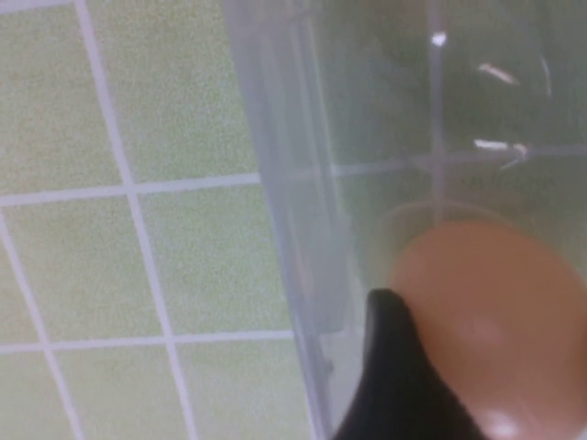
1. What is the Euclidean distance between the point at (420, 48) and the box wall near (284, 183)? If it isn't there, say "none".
Roughly 4.7 centimetres
